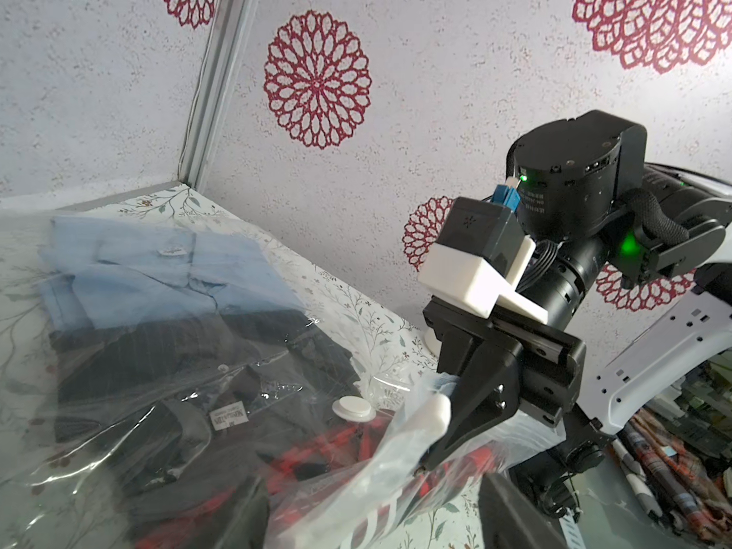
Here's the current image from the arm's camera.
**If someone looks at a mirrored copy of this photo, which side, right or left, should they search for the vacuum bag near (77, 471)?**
Right.

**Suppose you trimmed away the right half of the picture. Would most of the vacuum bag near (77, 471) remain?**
Yes.

